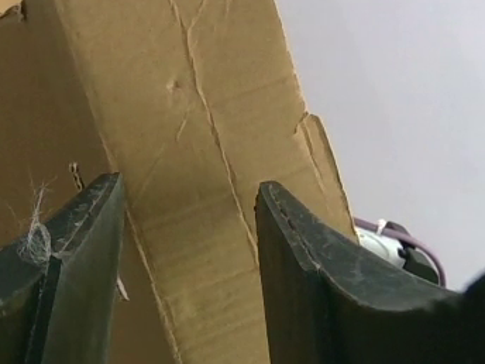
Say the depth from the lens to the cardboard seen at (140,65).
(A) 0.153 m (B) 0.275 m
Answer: A
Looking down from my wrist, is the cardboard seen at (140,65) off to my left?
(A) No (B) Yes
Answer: B
